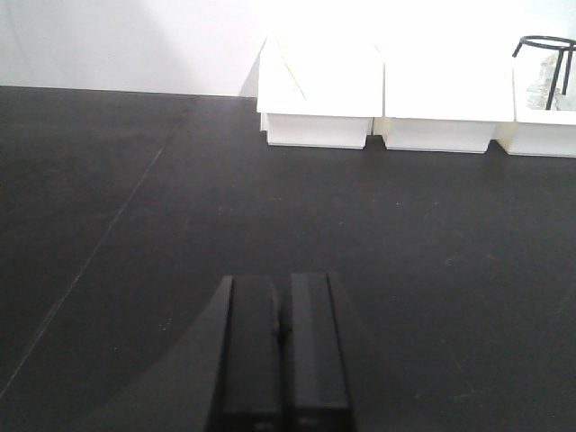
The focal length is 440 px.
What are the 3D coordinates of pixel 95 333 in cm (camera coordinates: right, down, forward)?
(-12.8, 9.5, 30.9)

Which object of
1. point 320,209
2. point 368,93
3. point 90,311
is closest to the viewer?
point 90,311

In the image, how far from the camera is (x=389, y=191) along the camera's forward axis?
494 millimetres

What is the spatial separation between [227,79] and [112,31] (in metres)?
0.20

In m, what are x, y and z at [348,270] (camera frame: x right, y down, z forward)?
(0.058, 0.062, 0.375)

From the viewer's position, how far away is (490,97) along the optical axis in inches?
21.55

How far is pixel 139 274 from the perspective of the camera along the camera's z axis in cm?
36.3

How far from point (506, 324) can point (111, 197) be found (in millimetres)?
383

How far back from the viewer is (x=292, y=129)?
0.58 meters

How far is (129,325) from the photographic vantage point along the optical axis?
1.036 ft

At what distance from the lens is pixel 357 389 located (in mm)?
72

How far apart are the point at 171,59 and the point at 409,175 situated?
0.46 m

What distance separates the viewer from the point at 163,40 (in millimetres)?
737

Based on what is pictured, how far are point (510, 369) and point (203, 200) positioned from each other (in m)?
0.31

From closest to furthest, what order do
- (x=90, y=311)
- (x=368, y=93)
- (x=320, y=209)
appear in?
(x=90, y=311) → (x=320, y=209) → (x=368, y=93)

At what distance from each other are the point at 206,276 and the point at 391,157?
31.0cm

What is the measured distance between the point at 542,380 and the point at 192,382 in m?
0.30

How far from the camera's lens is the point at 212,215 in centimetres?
44.3

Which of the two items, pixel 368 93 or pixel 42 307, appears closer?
pixel 42 307

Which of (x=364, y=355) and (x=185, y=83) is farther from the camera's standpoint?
(x=185, y=83)

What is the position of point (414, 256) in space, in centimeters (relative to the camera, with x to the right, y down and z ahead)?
(11.9, 5.2, 39.5)

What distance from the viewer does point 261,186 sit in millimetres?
495

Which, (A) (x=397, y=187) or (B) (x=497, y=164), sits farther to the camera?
(B) (x=497, y=164)
